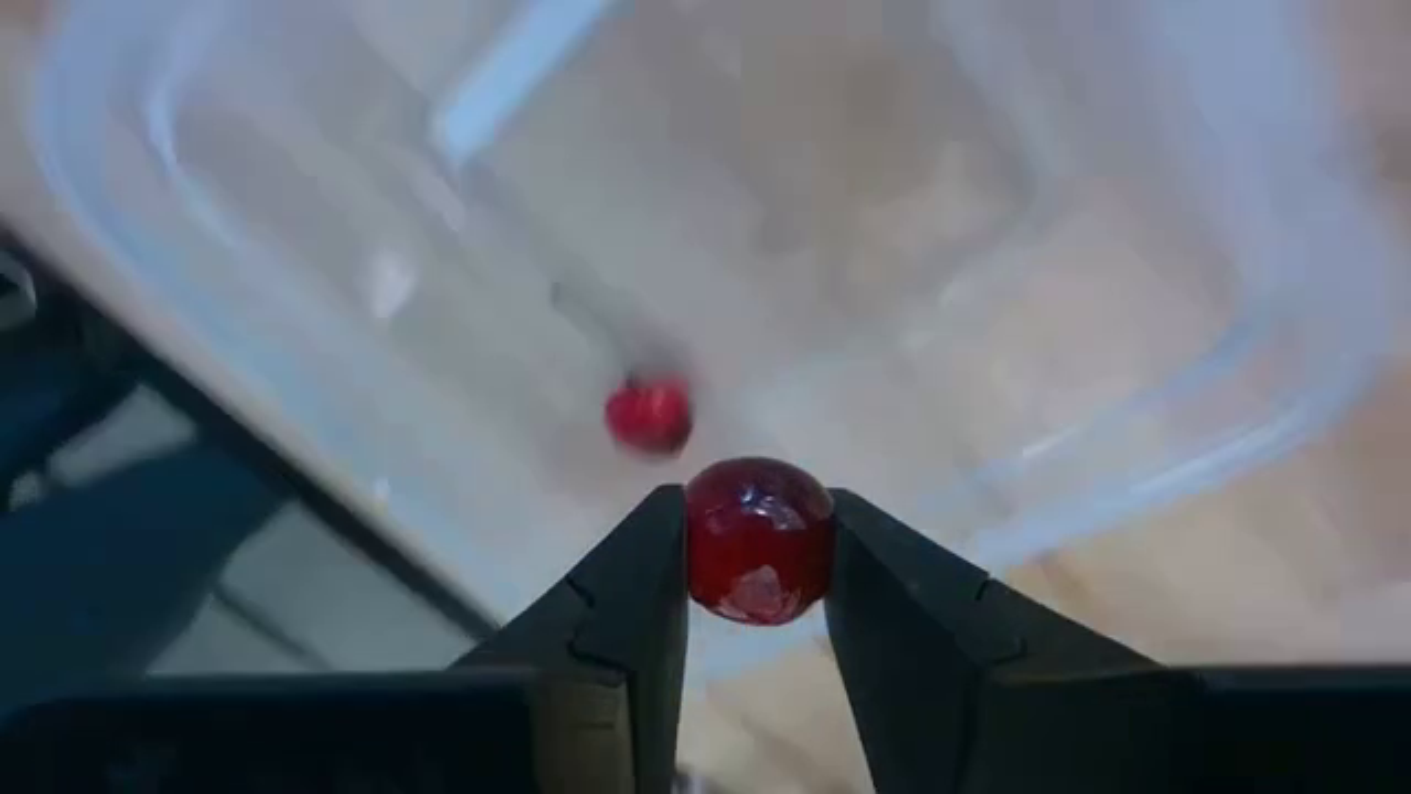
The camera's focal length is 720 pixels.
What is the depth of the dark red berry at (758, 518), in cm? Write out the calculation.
True span ≈ 2.3 cm
Opposite edges: (758, 457), (758, 625)
Apparent span = 625 - 457 = 168 px
Depth = focal length × true span / apparent span = 720 × 2.3 / 168 = 9.9 cm
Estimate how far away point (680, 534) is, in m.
0.089
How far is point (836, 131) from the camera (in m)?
0.164
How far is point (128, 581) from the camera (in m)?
0.297
